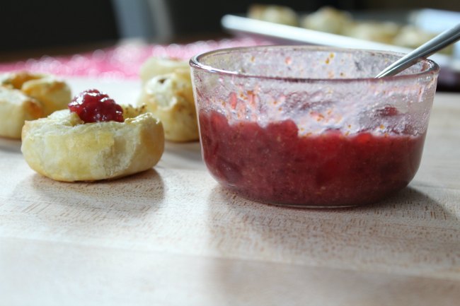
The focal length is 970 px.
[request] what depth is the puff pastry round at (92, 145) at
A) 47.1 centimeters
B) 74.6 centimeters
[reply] A
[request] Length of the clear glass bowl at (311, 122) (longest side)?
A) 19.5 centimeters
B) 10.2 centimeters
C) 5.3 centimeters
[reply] B
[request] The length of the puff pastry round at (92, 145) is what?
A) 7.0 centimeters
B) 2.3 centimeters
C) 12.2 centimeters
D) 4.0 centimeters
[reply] A
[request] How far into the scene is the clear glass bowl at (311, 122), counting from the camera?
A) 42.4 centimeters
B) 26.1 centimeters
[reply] A
